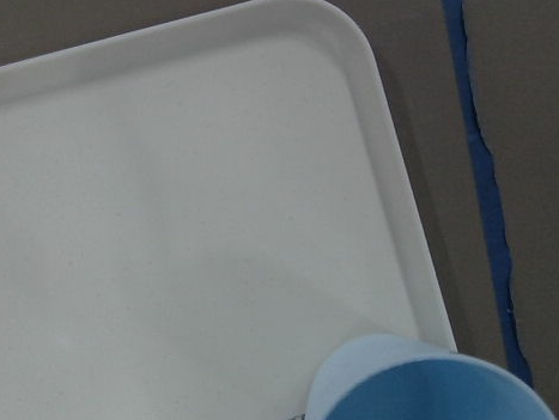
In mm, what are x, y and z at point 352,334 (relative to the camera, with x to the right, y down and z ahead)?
(31, 53, 233)

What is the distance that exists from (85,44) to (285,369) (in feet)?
0.516

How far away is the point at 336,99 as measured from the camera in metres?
0.237

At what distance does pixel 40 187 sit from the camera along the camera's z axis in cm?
23.2

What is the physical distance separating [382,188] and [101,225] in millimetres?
118

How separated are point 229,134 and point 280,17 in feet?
0.175

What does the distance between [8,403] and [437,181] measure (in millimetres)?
201

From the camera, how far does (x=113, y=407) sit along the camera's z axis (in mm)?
229

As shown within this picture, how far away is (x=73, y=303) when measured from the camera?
0.230m

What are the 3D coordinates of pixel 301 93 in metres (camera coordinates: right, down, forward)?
(0.009, -0.049, 0.237)

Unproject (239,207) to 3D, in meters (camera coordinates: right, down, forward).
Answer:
(-0.017, -0.001, 0.234)

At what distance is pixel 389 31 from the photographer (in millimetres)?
240

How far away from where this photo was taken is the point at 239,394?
0.758ft

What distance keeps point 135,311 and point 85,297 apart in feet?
0.070

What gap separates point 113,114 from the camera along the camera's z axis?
0.769ft

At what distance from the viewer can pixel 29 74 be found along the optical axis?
23.2 cm

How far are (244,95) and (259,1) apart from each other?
0.126ft

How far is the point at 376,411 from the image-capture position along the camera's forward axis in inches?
9.04
